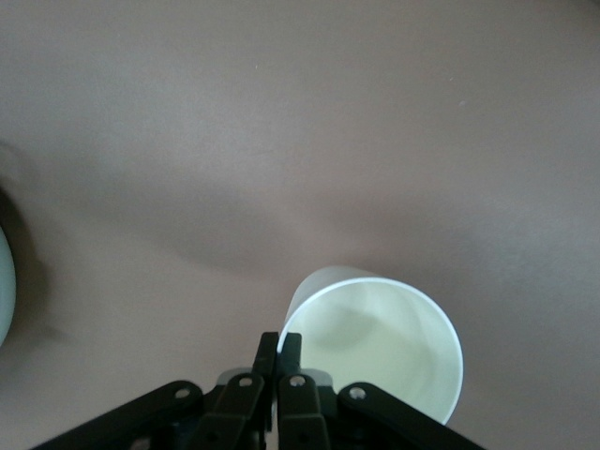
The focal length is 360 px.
The spot at (53, 136) and the spot at (31, 75): distance? In centimetres, please. 5.5
Find the depth of the spot at (514, 331). In centimetres, please. 32.9
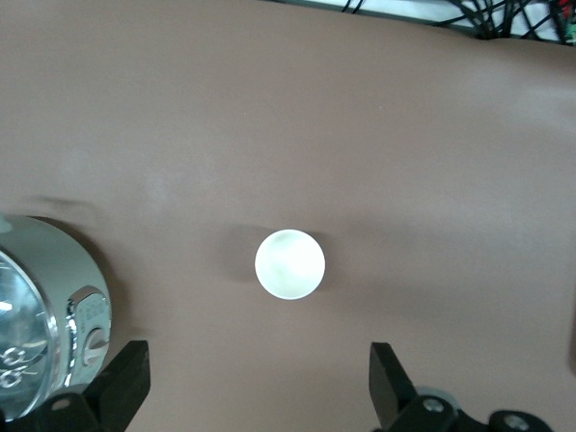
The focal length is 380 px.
The spot at (525, 235) and the spot at (275, 184): distance? In centimetres, please. 34.4
Find the depth of the spot at (275, 184). In centimetres, please. 49.1
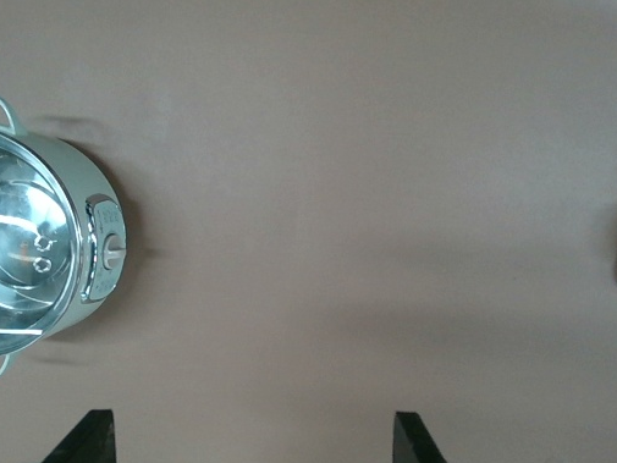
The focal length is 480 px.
The spot at (191, 160) and the spot at (474, 284): distance? In centimetres, please. 39.2
Find the depth of the spot at (191, 160). In centimetres, please. 59.4
